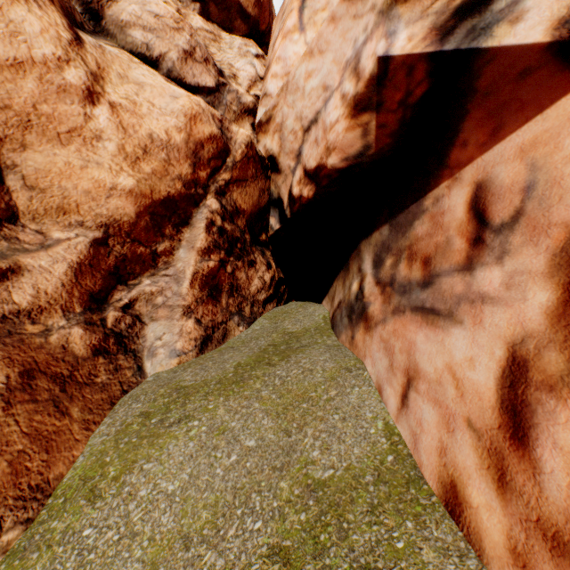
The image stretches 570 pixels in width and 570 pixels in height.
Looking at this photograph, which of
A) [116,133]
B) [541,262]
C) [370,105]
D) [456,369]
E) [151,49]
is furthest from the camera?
[151,49]

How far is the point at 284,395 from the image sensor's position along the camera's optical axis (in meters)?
4.74

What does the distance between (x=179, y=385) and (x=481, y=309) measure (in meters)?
5.08

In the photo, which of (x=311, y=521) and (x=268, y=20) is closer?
(x=311, y=521)

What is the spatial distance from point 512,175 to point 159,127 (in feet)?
17.3

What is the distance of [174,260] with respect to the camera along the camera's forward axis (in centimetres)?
618

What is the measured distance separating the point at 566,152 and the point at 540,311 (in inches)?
50.4

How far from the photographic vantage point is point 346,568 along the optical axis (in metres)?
2.67

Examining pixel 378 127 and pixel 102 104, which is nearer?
pixel 378 127

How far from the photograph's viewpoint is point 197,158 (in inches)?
222

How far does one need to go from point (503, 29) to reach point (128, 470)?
6.34 metres

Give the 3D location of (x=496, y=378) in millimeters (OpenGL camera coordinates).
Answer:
(1905, -846, -2566)

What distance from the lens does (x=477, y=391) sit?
2734 millimetres

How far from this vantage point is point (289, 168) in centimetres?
675

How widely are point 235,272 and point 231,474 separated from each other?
4644 mm

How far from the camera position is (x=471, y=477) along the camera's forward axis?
2.66 m

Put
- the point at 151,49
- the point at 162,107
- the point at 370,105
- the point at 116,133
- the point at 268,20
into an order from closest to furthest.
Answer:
the point at 370,105, the point at 116,133, the point at 162,107, the point at 151,49, the point at 268,20

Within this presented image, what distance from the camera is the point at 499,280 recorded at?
2.69m

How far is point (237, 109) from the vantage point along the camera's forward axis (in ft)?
24.1

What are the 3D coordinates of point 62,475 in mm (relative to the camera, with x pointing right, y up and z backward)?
(-3111, -2662, -3990)

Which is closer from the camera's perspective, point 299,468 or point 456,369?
point 456,369

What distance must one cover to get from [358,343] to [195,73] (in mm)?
6841

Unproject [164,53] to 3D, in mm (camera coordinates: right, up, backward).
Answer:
(-2506, 4799, -5918)
